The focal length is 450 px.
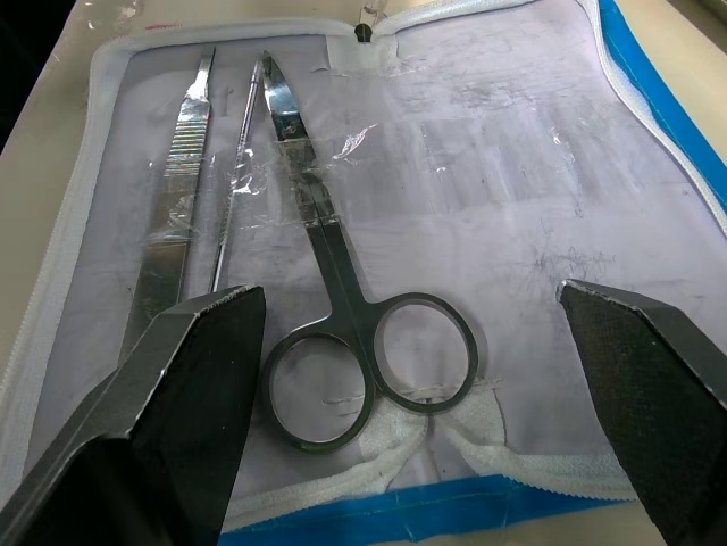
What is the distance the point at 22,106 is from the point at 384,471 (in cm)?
17.8

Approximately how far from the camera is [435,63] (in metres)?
0.156

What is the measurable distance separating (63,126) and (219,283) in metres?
0.096

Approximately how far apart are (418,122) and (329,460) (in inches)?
3.96

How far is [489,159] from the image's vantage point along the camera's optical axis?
0.422 ft

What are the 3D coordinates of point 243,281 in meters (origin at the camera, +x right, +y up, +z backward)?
(-0.030, -0.003, -0.110)

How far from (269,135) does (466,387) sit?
0.304 ft

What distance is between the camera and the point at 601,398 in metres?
0.089

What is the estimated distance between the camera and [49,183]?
13.7 cm

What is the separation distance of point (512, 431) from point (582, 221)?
0.192ft

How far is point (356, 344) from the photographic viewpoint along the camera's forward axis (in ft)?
0.331

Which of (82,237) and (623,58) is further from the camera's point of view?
(623,58)

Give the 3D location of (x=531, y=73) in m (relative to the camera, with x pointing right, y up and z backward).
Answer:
(0.055, 0.065, -0.147)

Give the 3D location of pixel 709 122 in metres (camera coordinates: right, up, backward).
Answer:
(0.102, 0.043, -0.131)

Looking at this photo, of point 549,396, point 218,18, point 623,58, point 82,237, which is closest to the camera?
point 549,396

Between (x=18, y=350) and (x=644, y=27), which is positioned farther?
(x=644, y=27)

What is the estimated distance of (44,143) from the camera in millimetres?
148

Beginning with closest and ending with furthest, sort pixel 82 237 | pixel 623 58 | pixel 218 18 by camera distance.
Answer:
pixel 82 237 < pixel 623 58 < pixel 218 18

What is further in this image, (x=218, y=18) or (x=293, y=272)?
(x=218, y=18)

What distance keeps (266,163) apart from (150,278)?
1.81 inches

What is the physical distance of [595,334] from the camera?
91mm

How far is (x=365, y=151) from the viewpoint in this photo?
133 millimetres

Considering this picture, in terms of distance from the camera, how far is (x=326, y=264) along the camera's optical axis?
0.368ft
